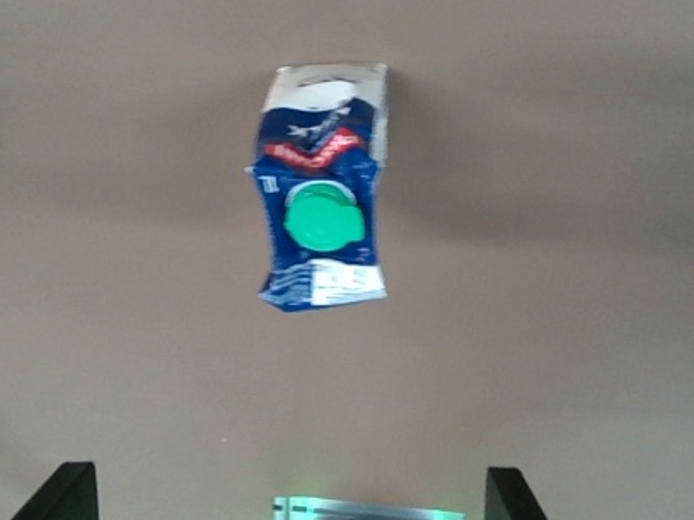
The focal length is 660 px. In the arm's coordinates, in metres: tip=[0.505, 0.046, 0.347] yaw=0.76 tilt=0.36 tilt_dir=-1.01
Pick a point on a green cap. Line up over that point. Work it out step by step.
Green cap: at (324, 219)
Going straight down, the gripper lands at: (338, 222)
Offset right in the image ≈ -0.007 m
Offset up in the image ≈ 0.001 m
Image right, in the arm's axes = (cos(yaw), sin(yaw)) = (cos(0.76), sin(0.76)) = (0.725, 0.689)
Image up, in the arm's axes = (-sin(yaw), cos(yaw)) = (-0.689, 0.725)
Move = offset right × image right + offset up × image up = -0.007 × (0.725, 0.689) + 0.001 × (-0.689, 0.725) = (-0.006, -0.004) m
New position = tip + move = (0.505, 0.046) + (-0.006, -0.004) = (0.499, 0.042) m
Length of the move = √((-0.006)² + (-0.004)²) = 0.007 m
Already lined up (within 0.02 m)? 0.007 < 0.02, so yes
